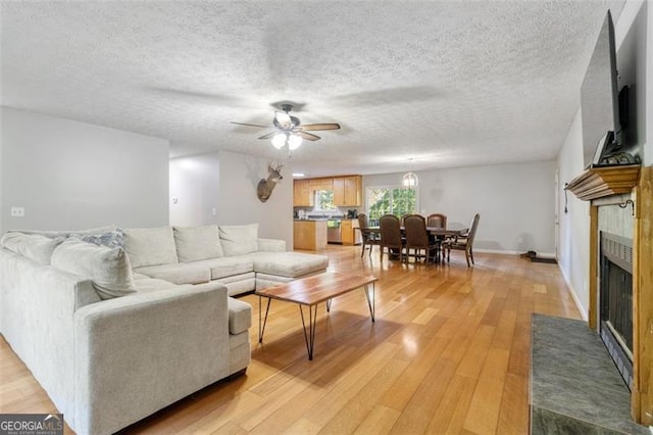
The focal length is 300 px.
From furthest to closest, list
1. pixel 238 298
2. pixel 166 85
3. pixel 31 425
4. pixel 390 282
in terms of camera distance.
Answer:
pixel 390 282 > pixel 238 298 > pixel 166 85 > pixel 31 425

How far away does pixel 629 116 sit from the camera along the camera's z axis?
1.66 m

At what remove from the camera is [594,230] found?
7.60 ft

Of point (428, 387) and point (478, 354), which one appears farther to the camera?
point (478, 354)

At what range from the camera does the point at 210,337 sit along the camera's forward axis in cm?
187

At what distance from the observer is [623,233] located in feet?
5.55

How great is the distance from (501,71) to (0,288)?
183 inches

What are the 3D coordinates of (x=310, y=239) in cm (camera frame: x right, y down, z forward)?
(-46, 64, 884)

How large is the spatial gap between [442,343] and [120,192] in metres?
4.77

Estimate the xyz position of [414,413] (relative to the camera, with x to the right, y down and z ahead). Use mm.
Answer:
(490, 1085, 1686)

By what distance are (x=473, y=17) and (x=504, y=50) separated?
1.89 feet

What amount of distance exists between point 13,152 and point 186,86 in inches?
101

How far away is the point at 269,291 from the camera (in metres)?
2.59

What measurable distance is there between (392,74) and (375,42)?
55 cm

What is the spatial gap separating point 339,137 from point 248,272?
8.25 feet

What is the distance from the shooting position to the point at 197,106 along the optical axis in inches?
136

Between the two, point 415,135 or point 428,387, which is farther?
point 415,135

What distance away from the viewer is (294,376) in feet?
6.77

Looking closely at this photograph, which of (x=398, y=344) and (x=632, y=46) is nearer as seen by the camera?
(x=632, y=46)

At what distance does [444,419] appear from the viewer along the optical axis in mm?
1637

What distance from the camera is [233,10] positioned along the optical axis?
71.4 inches

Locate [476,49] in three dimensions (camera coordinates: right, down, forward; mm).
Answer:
(1119, -1248, 2256)

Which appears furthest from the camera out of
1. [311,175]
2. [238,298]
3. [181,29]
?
[311,175]
